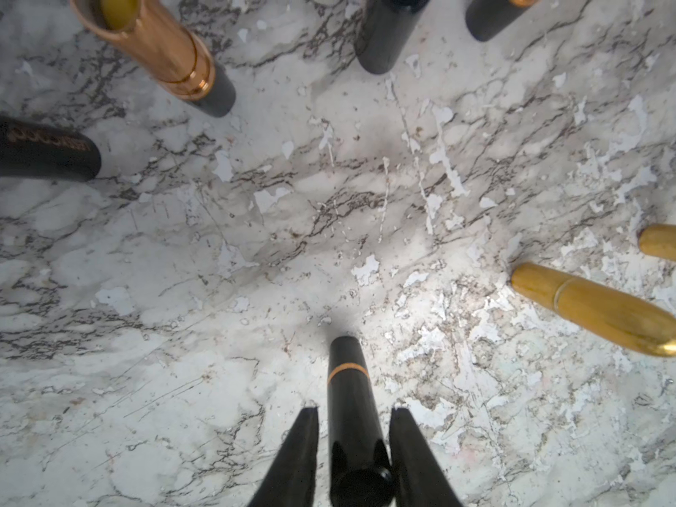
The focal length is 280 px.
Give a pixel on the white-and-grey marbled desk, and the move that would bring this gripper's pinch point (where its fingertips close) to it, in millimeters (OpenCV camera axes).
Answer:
(187, 263), offset (-79, -47, 49)

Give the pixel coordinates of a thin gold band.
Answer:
[348, 366]

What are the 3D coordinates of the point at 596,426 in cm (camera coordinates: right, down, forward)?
(17.3, 10.8, 17.9)

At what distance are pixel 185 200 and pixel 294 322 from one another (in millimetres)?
77

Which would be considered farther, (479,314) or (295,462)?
(479,314)

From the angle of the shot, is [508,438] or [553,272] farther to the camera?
[508,438]

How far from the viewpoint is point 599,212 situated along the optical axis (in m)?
0.152

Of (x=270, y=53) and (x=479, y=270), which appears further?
(x=479, y=270)

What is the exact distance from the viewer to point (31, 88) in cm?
12.7

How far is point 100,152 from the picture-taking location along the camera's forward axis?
13.3 cm

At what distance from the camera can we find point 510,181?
145mm

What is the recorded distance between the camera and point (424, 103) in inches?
5.35

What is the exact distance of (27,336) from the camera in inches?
5.76

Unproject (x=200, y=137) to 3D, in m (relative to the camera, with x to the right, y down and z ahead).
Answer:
(-0.062, -0.049, 0.134)

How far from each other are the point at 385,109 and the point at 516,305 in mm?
125

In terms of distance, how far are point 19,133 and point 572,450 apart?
321mm

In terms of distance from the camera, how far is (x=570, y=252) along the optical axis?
0.508ft

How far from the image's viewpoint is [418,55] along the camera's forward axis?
5.19 inches

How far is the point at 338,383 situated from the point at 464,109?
13.3 centimetres
